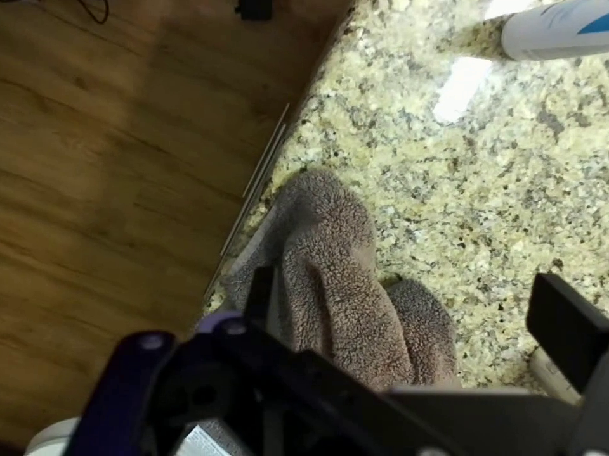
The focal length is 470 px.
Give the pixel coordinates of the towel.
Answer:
(335,254)

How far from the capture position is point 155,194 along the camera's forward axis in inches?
50.86

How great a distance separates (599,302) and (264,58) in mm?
968

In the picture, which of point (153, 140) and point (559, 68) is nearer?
point (559, 68)

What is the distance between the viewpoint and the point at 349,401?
3.27 inches

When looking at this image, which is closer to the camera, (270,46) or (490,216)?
(490,216)

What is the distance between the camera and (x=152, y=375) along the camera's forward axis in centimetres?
9.5

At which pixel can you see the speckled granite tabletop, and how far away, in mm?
(526, 178), 402 mm

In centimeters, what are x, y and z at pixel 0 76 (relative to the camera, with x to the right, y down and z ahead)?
(-75.2, -37.7, 118.8)

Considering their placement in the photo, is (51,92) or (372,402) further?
(51,92)

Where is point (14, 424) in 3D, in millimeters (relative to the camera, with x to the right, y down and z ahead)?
(-940, 640, 1546)

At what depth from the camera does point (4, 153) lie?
4.112ft

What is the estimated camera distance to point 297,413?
0.294 ft

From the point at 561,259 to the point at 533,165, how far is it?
0.100m

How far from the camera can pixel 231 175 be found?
1.280 metres

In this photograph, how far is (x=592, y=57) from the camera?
36.8cm

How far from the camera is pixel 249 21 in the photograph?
45.20 inches

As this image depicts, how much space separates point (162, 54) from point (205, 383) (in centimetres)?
120.7

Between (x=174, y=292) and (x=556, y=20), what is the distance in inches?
50.31
